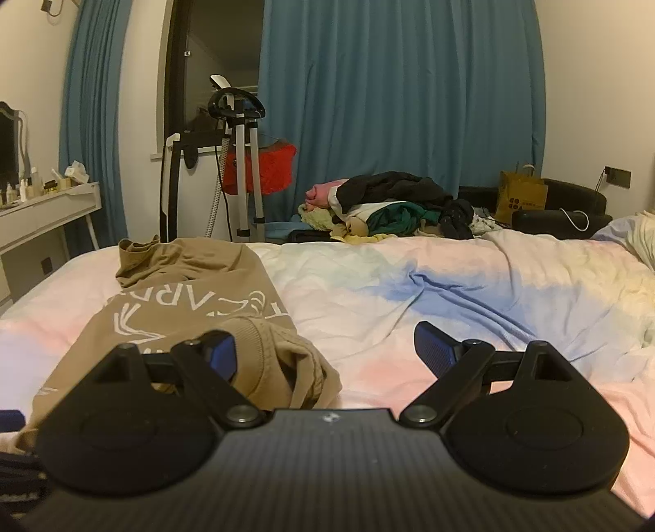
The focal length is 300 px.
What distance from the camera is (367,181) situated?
120.9 centimetres

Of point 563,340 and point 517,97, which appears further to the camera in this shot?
point 517,97

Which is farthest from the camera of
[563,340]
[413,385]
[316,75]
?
[316,75]

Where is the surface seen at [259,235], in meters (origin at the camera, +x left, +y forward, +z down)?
(0.309, 1.242, -0.084)

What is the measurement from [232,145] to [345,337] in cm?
94.4

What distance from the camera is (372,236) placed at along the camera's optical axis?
119.2cm

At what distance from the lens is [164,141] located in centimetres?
155.2

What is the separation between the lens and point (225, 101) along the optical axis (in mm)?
940

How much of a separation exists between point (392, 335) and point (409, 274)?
6.14 inches

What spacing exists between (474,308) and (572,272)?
0.27 meters

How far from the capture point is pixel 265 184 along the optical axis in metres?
1.21

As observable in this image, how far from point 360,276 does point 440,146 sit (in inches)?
54.81

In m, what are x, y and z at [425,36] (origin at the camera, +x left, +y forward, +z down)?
(-0.511, 1.320, -1.220)

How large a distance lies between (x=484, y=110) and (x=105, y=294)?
1.91 meters

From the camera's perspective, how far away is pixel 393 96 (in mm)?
1455

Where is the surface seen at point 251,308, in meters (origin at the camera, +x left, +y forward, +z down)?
(0.100, 0.355, 0.065)

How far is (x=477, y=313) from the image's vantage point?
37.4cm

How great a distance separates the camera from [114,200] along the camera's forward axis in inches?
58.64

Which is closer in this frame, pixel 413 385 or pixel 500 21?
pixel 413 385

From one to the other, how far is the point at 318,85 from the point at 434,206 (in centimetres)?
86.2

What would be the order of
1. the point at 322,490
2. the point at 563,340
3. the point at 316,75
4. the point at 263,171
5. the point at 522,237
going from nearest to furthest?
the point at 322,490, the point at 563,340, the point at 522,237, the point at 263,171, the point at 316,75

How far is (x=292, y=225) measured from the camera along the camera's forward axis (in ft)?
4.51
